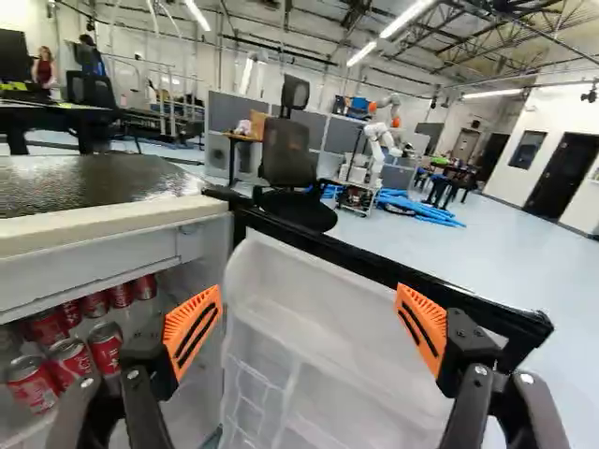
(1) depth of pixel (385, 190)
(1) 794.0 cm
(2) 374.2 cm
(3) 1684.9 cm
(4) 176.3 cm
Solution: (2) 374.2 cm
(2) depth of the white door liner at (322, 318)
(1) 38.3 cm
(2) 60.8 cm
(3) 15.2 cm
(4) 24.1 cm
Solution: (1) 38.3 cm
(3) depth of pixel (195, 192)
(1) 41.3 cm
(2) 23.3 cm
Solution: (1) 41.3 cm
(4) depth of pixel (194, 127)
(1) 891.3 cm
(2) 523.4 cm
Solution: (2) 523.4 cm
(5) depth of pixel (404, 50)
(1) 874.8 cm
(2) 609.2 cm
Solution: (2) 609.2 cm
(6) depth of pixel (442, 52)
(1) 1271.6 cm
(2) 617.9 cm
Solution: (2) 617.9 cm
